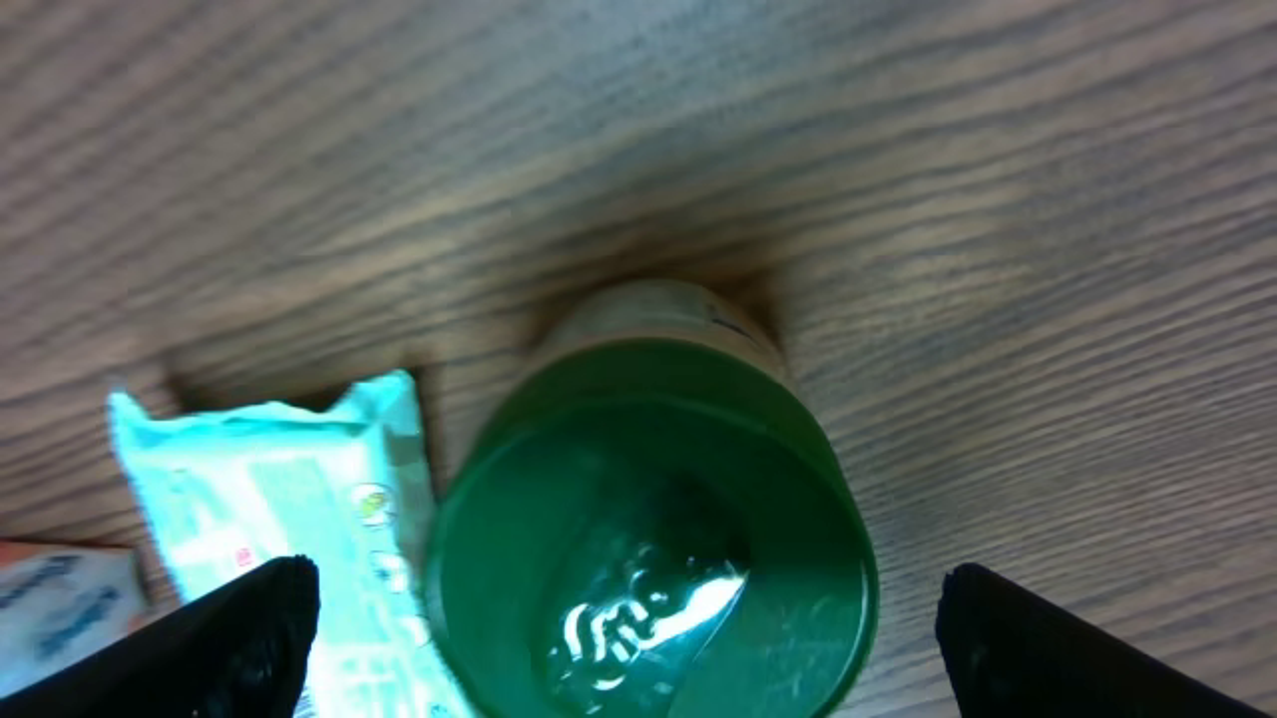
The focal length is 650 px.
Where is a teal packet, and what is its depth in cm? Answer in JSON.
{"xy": [272, 479], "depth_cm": 15.3}
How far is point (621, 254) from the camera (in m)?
0.162
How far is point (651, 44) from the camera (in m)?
0.148
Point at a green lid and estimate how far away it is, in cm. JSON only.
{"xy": [653, 575], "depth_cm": 8.9}
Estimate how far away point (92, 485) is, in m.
0.190
